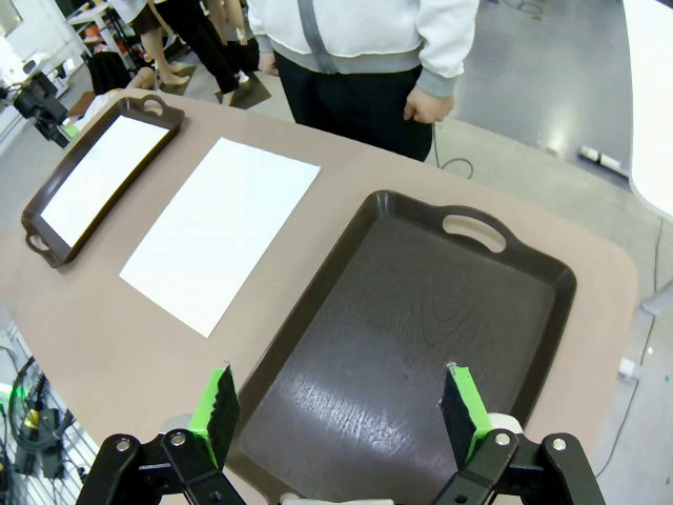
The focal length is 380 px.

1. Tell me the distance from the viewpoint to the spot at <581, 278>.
415mm
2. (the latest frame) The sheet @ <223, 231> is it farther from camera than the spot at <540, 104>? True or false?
False
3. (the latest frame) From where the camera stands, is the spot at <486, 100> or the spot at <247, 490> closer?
The spot at <247, 490>
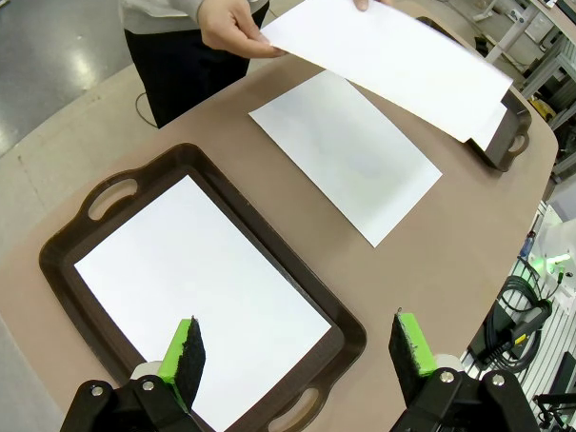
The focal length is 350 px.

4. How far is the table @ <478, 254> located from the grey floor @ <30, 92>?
2135mm
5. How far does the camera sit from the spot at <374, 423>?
414mm
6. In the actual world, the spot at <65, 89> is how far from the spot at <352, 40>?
1766mm
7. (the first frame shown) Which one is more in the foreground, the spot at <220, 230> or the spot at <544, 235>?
The spot at <544, 235>
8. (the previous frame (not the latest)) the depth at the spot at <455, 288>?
434mm
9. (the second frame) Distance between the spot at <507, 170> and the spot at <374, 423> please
540mm
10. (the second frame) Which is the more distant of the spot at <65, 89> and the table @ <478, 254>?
The spot at <65, 89>
